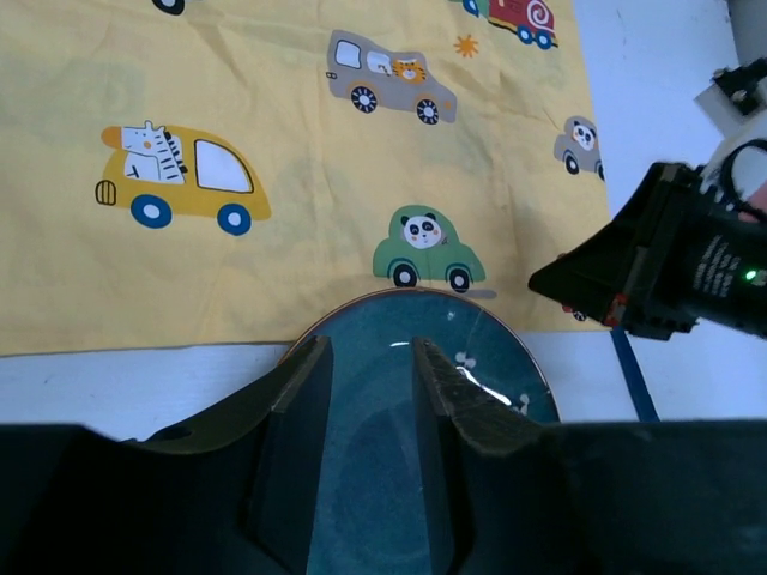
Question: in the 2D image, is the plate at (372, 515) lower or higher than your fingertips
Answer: Lower.

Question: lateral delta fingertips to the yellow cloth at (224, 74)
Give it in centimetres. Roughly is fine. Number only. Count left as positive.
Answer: +9

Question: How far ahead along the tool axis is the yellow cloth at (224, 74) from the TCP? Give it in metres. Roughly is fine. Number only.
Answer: 0.19

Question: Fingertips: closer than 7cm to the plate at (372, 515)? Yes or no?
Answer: No.

